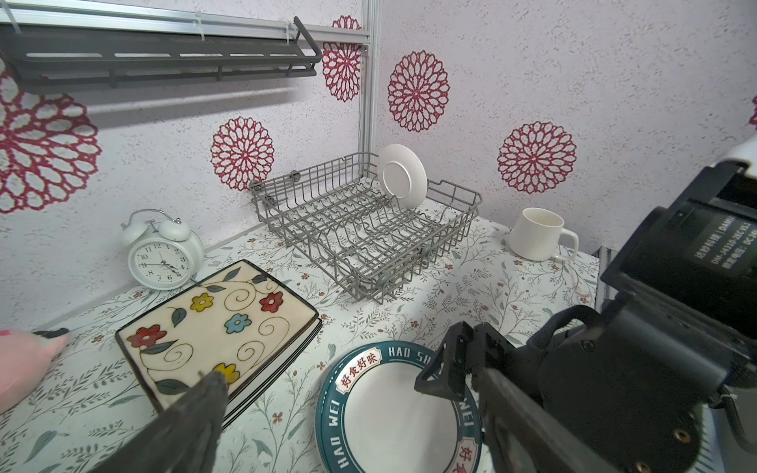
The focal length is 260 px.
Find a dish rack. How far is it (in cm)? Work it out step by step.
Position in the image: (371, 242)
Opposite edges: (251, 184), (442, 255)
Span in pixels = √((442 − 251)² + (255 − 184)²) = 204 px
True span ≈ 51.9 cm
Depth = focal length × true span / span in pixels = 260 × 51.9 / 204 = 66.1 cm
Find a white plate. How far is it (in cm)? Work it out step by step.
Position in the image: (403, 179)
Opposite edges: (381, 186), (422, 165)
Span in pixels = √((422 − 381)² + (186 − 165)²) = 46 px
True span ≈ 12.6 cm
Depth = focal length × true span / span in pixels = 260 × 12.6 / 46 = 71.2 cm
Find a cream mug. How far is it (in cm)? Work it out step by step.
Position in the image: (537, 230)
Opposite edges: (537, 260), (553, 212)
Span in pixels = √((553 − 537)² + (260 − 212)²) = 51 px
True span ≈ 11.1 cm
Depth = focal length × true span / span in pixels = 260 × 11.1 / 51 = 56.6 cm
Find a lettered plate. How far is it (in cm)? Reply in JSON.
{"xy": [385, 427], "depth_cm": 32.7}
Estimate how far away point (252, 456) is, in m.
0.081
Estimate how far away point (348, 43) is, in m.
0.799
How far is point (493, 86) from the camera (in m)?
0.684
